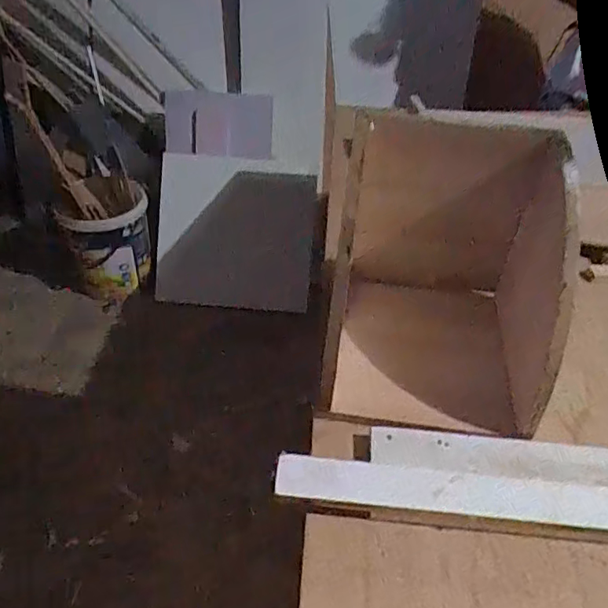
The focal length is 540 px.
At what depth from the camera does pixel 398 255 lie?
0.856m

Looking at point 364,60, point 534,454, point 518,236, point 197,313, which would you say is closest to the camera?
point 197,313

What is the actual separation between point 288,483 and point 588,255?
2.350 feet

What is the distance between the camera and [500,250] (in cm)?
83.3

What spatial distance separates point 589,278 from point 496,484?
48.4 cm

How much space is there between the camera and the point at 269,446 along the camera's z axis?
66.1cm

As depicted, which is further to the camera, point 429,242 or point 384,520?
point 429,242

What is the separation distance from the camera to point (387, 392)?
760 millimetres

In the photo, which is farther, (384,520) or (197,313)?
(384,520)

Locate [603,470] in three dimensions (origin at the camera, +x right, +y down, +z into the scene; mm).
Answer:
(369, 206, 668)

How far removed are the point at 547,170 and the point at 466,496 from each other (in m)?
0.462

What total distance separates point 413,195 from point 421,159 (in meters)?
0.055

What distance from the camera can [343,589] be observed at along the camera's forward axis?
1.948 ft

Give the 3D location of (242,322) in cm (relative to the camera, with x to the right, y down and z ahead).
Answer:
(-6.8, 2.0, 60.0)

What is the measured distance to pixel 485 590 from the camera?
0.586 meters

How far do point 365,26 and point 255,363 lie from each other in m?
1.302

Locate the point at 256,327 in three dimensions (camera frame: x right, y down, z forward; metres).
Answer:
(-0.054, 0.026, 0.615)

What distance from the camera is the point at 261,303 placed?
2.008 feet

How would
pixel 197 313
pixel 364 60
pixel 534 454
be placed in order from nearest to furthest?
pixel 197 313 → pixel 534 454 → pixel 364 60

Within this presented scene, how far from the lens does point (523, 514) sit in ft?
2.020

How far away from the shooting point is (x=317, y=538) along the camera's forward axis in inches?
24.56

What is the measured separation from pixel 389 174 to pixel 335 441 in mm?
384

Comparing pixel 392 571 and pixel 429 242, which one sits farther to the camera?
pixel 429 242
